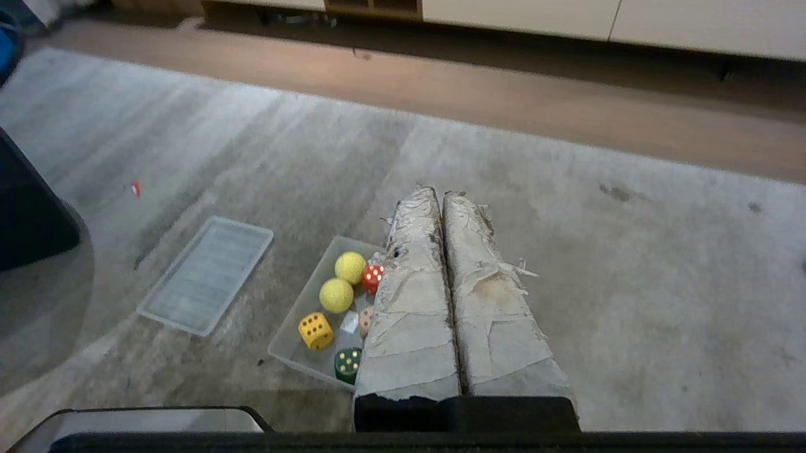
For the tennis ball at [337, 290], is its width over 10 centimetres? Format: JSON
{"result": false}

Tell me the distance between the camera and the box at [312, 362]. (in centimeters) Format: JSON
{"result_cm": 75.5}

